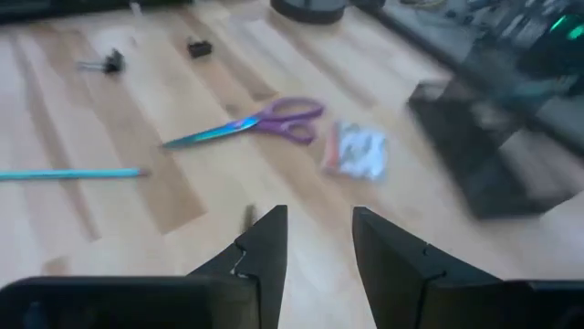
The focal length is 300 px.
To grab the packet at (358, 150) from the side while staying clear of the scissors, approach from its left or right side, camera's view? right
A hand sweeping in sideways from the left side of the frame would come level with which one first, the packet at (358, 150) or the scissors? the scissors
